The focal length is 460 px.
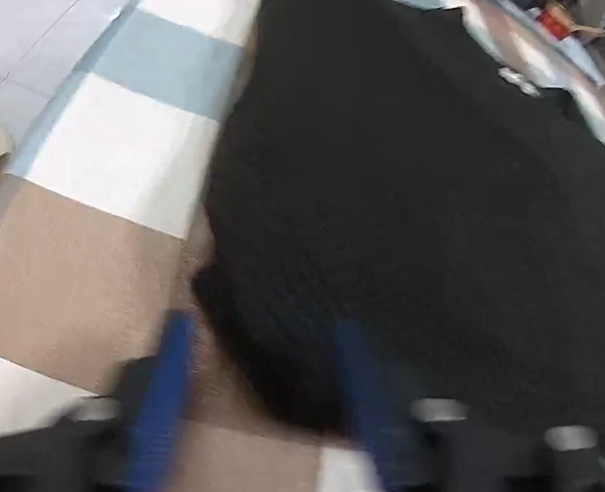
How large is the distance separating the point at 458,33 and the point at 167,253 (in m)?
0.34

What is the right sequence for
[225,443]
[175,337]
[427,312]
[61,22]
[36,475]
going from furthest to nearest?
[61,22] → [427,312] → [225,443] → [175,337] → [36,475]

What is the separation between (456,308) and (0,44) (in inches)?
39.77

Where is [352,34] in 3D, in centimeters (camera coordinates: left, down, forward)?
(-3.3, -13.2, 26.6)

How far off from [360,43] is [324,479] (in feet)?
0.79

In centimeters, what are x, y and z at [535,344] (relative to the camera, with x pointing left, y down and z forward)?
(-12.2, 5.3, 21.4)

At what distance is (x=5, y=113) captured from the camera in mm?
696

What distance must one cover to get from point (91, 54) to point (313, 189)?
0.14 m

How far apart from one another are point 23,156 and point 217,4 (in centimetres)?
17.7

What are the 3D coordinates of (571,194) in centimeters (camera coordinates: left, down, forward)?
(-21.1, -3.5, 31.3)

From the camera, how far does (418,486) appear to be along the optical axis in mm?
70

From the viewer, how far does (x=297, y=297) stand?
167 millimetres

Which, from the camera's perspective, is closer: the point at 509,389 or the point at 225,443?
the point at 225,443

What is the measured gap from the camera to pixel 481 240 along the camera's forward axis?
23.1 centimetres

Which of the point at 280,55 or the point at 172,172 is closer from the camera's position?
the point at 172,172

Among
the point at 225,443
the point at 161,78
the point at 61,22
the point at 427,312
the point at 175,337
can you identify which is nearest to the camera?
the point at 175,337

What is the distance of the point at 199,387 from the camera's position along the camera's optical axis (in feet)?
0.53

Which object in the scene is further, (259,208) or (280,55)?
(280,55)

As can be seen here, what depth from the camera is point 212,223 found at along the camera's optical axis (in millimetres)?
175

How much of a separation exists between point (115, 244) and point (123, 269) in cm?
1.1

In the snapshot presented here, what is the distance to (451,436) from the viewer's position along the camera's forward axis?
0.247 feet

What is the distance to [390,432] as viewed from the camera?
0.08 metres

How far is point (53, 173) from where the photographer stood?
170 millimetres
